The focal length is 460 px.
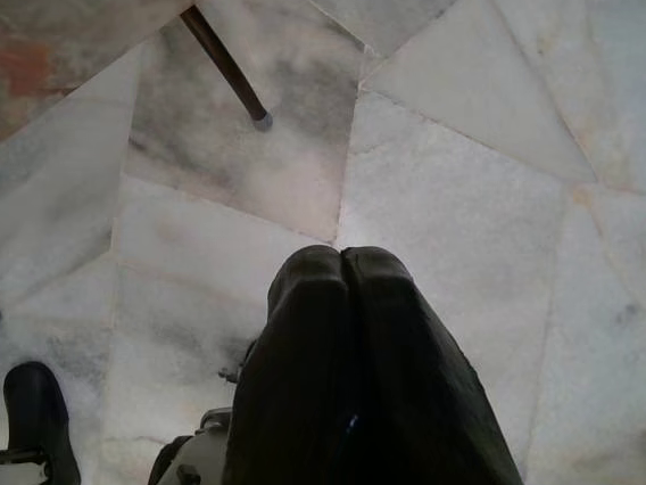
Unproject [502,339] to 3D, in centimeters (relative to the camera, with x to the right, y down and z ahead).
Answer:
(25.5, 13.8, 66.3)

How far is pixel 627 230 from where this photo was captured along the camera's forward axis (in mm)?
676

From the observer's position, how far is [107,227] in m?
0.630

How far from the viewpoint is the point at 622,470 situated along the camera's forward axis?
671 millimetres

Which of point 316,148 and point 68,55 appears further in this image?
point 316,148

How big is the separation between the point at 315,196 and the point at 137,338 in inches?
12.35

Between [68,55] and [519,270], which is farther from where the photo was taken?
[519,270]

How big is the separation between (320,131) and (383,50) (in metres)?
0.150

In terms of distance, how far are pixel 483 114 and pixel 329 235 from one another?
0.936 feet

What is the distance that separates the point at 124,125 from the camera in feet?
2.076

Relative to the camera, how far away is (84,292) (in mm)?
628

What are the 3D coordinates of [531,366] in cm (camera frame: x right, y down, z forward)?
(29.8, 17.6, 66.5)

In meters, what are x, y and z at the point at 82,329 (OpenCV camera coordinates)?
(-0.330, 0.119, 0.628)

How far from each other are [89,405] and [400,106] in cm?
59.9

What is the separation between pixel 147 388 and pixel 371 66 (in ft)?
1.797

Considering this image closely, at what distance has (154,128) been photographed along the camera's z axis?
63.4 centimetres

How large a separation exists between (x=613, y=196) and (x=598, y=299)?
6.02 inches

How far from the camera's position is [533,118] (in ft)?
2.197

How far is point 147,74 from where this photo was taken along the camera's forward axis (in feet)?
2.084

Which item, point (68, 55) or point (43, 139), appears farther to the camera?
point (43, 139)

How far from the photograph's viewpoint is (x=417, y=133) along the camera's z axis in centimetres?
65.6
